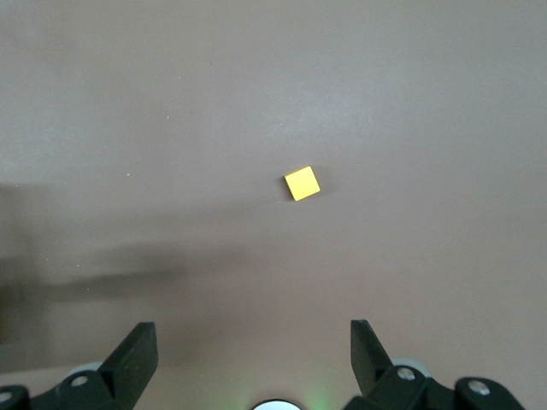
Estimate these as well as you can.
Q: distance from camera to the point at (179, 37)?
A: 60.9 cm
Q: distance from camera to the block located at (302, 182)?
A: 61.6 cm
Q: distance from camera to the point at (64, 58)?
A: 61.3 cm
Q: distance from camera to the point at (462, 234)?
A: 67.4 cm
